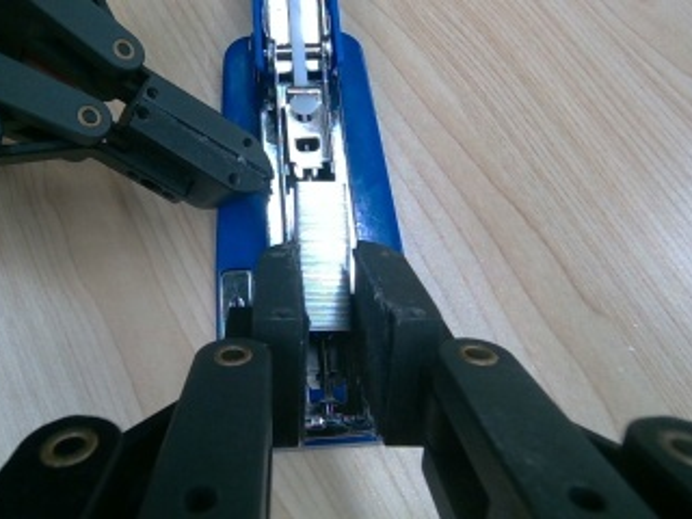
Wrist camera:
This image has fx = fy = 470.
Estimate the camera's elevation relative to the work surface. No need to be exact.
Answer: 0.15 meters
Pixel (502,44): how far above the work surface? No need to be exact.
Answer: 0.00 meters
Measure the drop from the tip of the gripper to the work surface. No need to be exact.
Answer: 0.04 meters
